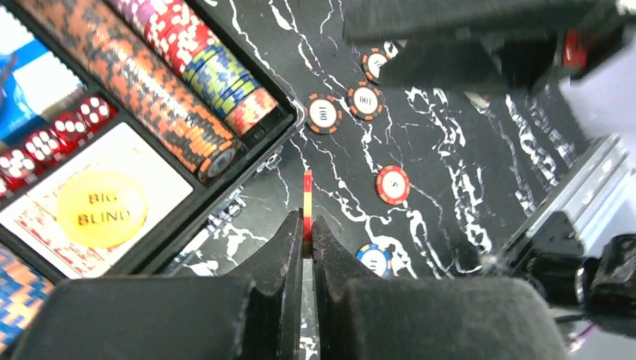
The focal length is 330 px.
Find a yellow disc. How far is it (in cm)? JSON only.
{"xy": [102, 204], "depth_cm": 19.9}
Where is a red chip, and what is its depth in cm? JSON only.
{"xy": [391, 180], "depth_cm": 32.8}
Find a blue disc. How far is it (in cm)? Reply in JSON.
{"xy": [374, 256], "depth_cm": 30.9}
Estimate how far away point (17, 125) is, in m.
0.20
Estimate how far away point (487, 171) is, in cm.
38.7
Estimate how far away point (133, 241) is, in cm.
21.0
